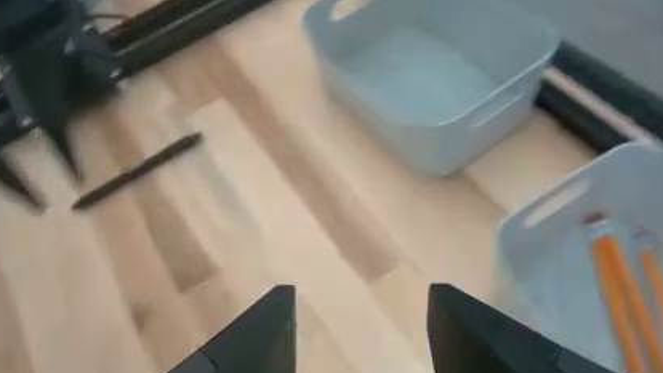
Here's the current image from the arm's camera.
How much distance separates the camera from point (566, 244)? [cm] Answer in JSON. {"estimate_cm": 40.0}
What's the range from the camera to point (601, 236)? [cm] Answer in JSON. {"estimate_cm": 39.5}
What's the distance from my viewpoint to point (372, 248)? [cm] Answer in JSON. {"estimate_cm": 42.6}
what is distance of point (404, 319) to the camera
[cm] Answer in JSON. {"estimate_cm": 38.8}
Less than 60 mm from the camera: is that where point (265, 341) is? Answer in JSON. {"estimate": false}
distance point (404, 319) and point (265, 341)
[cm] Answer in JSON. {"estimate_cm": 32.8}
